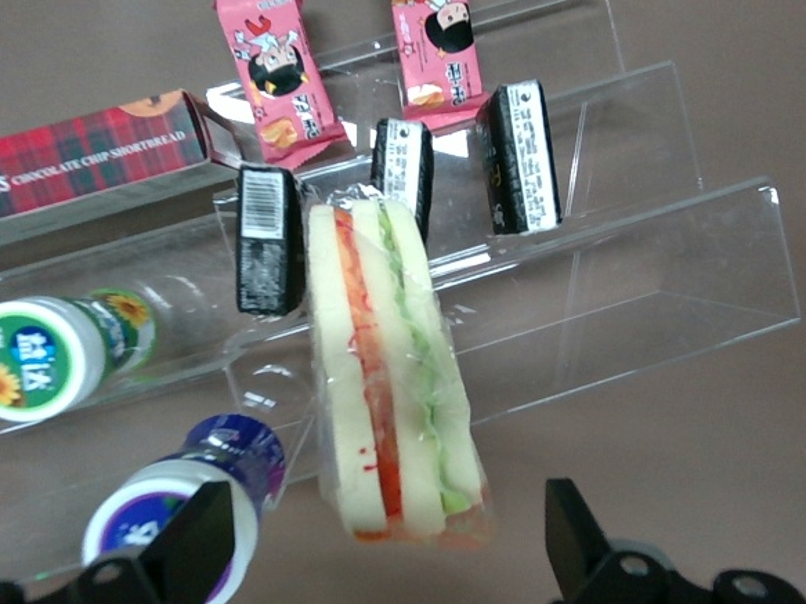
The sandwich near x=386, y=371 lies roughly 0.047 m from the fingertips.
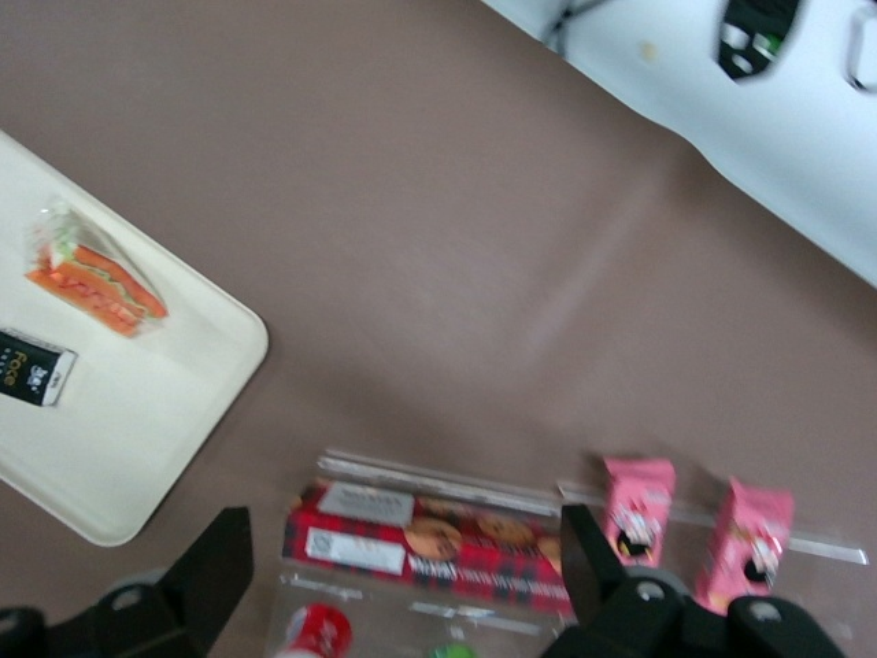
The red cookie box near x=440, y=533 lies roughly 0.276 m from the fingertips.
